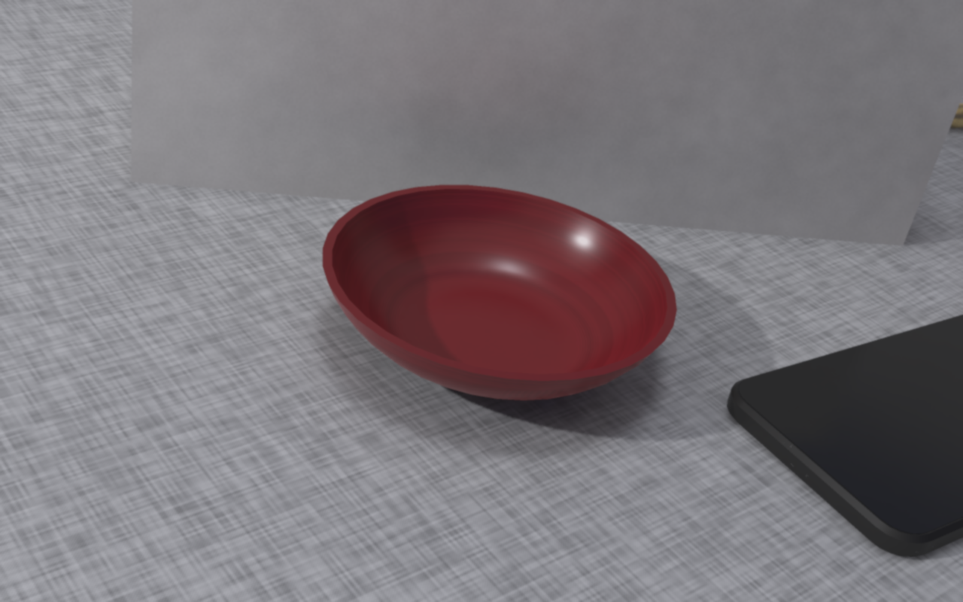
> Could you figure out which of the spot at (296, 548) and the bowl at (497, 290) is farther away?
The bowl at (497, 290).
> what depth is the spot at (479, 353) at
Roughly 379 mm.
> Camera distance of the spot at (877, 82)?
Roughly 453 mm.
> how far away is the spot at (306, 182) from the camera in this shot
Roughly 449 mm.
> Please compute the straight-line distance between the spot at (479, 353) and the bowl at (497, 290).
Roughly 38 mm.
